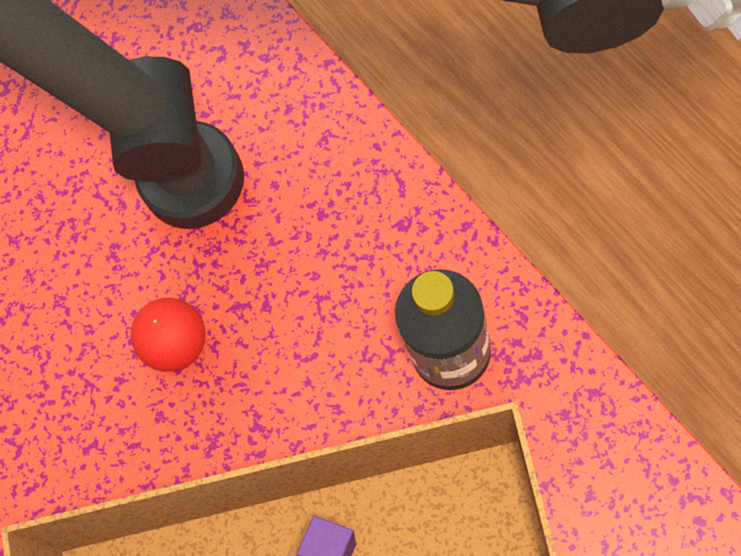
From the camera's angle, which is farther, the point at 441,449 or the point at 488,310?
the point at 488,310

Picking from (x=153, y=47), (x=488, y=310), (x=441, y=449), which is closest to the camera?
(x=441, y=449)

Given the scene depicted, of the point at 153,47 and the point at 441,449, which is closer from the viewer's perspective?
the point at 441,449

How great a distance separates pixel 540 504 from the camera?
955mm

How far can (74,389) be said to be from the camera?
116.1 centimetres

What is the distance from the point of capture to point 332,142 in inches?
47.39

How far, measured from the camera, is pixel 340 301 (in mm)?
1154

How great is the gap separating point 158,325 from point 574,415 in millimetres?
352

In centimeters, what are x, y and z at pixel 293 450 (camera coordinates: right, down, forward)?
(-6.5, 14.5, 111.7)

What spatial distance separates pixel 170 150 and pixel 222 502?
0.934 ft

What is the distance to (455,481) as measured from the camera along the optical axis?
1.09 meters

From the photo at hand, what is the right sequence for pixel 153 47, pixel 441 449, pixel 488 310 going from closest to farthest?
pixel 441 449 < pixel 488 310 < pixel 153 47

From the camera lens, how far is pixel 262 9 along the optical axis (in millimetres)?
1259

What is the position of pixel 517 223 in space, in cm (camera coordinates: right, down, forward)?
(20.8, -7.7, 187.8)

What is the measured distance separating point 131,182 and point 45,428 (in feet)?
0.78

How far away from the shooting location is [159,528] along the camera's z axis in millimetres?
1108

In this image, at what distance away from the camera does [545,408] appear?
3.604 feet

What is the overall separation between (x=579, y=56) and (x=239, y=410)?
1.01 meters

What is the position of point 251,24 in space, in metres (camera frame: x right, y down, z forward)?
(-0.112, -0.239, 1.255)

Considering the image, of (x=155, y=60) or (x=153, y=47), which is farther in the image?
(x=153, y=47)

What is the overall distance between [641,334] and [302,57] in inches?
30.10

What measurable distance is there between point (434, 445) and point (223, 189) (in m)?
0.30

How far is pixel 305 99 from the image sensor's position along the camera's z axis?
1221 millimetres
